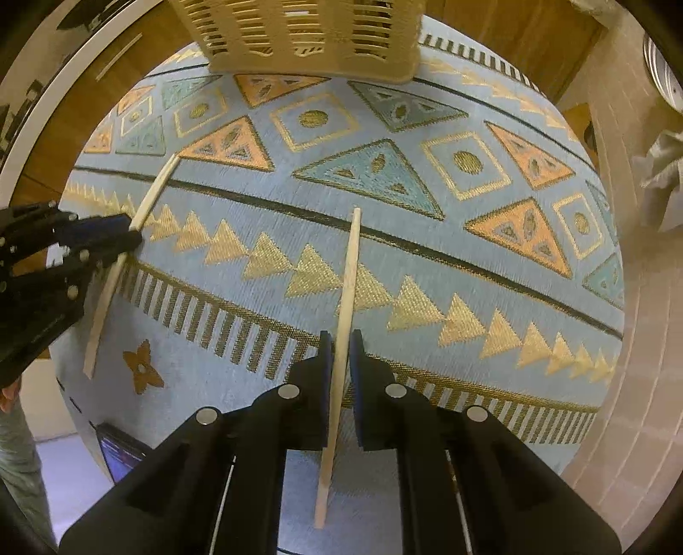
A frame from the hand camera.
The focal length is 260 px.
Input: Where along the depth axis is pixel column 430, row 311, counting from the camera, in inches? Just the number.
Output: 5.1
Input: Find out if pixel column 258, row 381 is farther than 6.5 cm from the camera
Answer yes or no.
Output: yes
